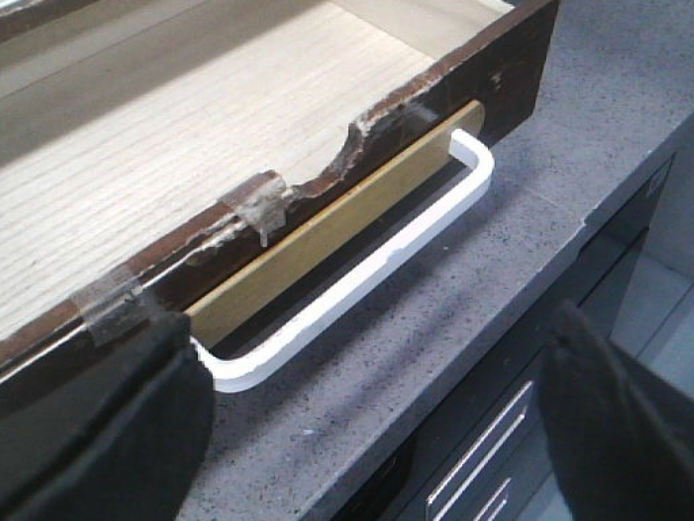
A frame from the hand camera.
[request] what's the real distance the spot at pixel <166, 140> to the spot at pixel <575, 437>
I need it in mm.
[reply] 306 mm
[request] Please report the distance between the lens and the spot at pixel <312, 244>. I need it in mm.
[reply] 270 mm
[request] Give me the range from the camera to the spot at pixel <636, 167>. I need it in mm.
[reply] 487 mm
[request] How far off is the spot at pixel <575, 437> from whoever took this picture in mm?
[reply] 101 mm
